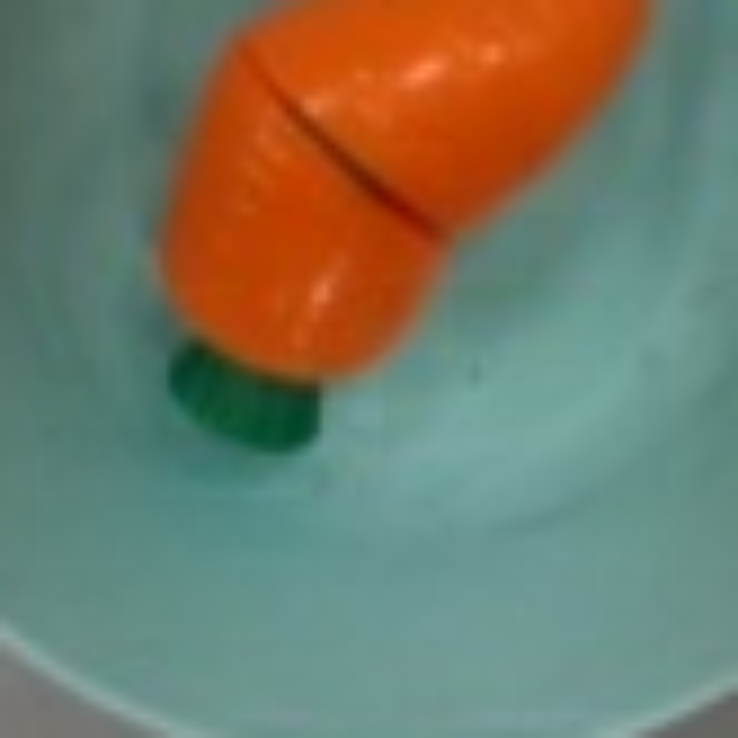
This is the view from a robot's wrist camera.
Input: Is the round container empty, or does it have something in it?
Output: It has something in it.
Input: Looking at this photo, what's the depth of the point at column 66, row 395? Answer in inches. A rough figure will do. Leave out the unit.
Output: 7
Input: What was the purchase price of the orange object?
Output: The price of the orange object cannot be determined from the photo.
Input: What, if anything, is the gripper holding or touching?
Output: No gripper is visible in the photo, so nothing can be seen being held or touched by one.
